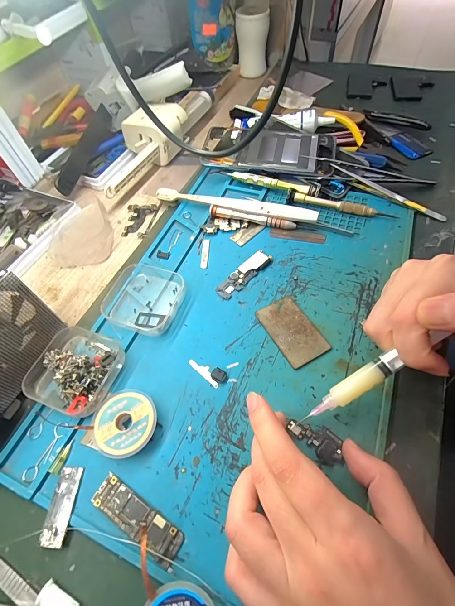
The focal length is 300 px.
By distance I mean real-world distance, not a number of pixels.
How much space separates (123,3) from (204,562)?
777mm

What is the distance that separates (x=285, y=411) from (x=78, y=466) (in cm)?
15.2

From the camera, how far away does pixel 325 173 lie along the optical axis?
13.46 inches

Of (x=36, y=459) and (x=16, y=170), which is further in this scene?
(x=16, y=170)

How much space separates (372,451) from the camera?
20.0 centimetres

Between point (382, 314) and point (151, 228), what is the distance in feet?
0.829

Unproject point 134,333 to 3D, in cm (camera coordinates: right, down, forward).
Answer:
(-8.0, 2.6, 25.7)

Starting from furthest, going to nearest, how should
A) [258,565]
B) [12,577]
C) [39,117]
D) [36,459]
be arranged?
[39,117]
[36,459]
[12,577]
[258,565]

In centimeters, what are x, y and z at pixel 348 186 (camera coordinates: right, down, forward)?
(13.8, -13.3, 34.0)

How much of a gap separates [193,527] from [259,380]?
10.4 centimetres

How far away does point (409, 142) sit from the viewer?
15.09 inches

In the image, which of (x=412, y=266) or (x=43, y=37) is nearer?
(x=412, y=266)

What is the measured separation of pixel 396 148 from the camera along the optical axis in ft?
1.228

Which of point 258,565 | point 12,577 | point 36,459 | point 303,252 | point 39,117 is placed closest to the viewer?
point 258,565

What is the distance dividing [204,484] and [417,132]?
0.477 meters

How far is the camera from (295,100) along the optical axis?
44.5 centimetres

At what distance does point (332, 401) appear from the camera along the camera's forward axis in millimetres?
203

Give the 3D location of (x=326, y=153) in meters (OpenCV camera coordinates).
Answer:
(0.117, -0.178, 0.353)

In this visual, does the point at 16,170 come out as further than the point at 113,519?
Yes

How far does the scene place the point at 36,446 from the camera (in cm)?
22.0

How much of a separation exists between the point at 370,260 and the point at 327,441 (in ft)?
0.571

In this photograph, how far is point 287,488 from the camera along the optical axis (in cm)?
15.0

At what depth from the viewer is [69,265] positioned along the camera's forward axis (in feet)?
1.042
